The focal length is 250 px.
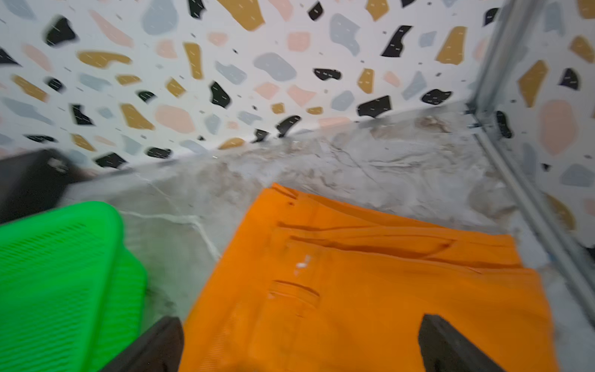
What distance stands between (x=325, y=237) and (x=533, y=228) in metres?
0.228

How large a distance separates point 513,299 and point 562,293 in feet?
0.204

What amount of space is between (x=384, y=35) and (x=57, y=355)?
53.1 cm

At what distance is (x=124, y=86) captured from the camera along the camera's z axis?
1.264 ft

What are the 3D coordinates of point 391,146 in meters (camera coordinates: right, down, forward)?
(0.141, -0.056, 0.373)

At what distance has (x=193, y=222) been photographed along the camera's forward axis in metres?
0.371

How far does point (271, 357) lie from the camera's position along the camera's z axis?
0.225 m

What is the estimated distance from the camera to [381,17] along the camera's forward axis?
0.318m

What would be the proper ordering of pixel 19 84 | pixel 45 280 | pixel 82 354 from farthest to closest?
pixel 19 84
pixel 45 280
pixel 82 354

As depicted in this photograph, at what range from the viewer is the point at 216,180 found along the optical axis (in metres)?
0.409

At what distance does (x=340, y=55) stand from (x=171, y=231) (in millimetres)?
338

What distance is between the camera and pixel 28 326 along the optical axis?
0.318 metres

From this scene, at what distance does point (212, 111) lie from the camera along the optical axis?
0.415 meters

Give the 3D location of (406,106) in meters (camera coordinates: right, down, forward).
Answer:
(0.176, -0.120, 0.401)

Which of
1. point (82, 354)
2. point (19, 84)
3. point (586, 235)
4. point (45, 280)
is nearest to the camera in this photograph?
point (82, 354)

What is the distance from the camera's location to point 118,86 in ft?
1.267

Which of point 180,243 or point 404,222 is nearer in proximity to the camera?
point 404,222

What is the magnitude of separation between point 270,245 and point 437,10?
0.339m

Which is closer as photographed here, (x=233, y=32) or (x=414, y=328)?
(x=414, y=328)

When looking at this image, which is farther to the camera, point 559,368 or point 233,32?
point 233,32

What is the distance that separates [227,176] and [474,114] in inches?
15.48

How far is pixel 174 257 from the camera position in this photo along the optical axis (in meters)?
0.343

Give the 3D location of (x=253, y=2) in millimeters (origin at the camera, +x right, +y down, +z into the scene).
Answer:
(-54, -211, 311)
